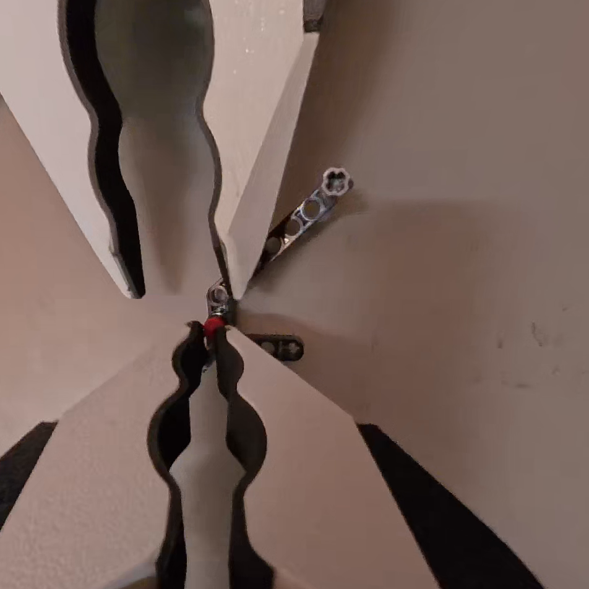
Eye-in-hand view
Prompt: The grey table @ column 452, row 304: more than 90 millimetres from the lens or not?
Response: yes

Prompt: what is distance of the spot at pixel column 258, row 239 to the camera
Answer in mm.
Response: around 136 millimetres

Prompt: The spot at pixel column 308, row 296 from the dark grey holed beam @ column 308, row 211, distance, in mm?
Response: around 28 millimetres

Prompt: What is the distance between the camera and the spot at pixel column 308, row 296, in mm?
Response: around 184 millimetres

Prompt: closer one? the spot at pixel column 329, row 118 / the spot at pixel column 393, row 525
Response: the spot at pixel column 393, row 525

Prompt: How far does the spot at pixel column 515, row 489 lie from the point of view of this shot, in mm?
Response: around 185 millimetres

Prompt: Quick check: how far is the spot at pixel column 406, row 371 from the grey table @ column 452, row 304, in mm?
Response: around 28 millimetres

